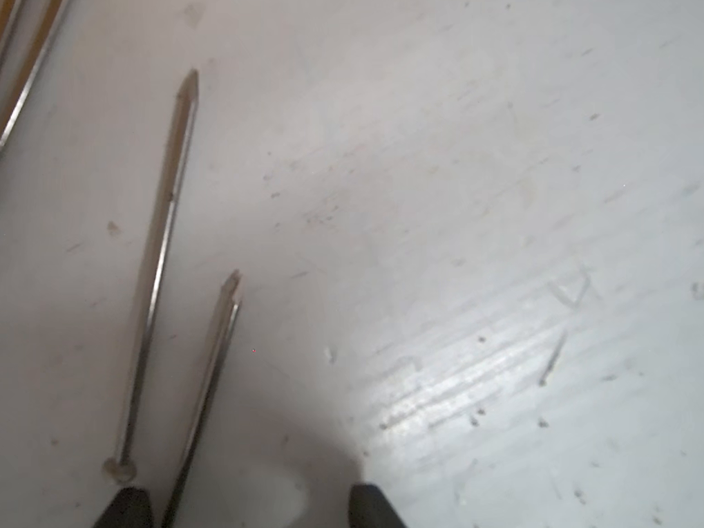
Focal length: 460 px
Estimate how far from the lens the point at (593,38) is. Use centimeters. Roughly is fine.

9 centimeters

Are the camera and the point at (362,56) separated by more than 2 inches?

Yes

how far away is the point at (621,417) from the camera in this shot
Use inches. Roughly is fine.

4 inches

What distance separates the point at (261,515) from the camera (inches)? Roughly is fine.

4 inches

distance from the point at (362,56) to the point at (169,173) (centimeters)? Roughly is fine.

4 centimeters

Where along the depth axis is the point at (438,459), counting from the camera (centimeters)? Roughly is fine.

10 centimeters

